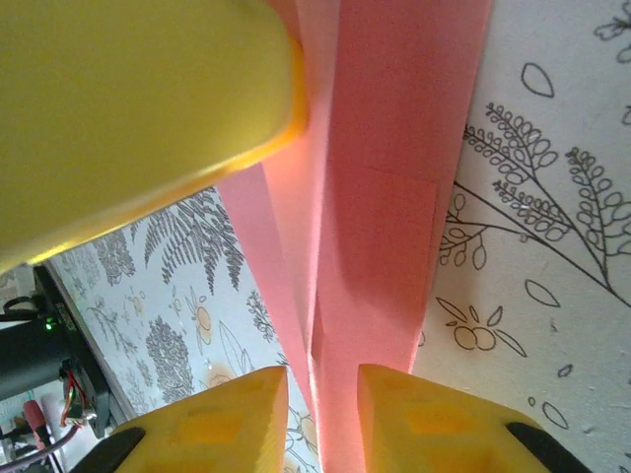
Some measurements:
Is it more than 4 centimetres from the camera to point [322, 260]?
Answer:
Yes
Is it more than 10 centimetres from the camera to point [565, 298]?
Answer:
No
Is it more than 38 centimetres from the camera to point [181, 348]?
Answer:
No
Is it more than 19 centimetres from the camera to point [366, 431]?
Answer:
No
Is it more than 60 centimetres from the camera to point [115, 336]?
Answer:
No
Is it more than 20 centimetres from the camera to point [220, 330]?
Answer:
No
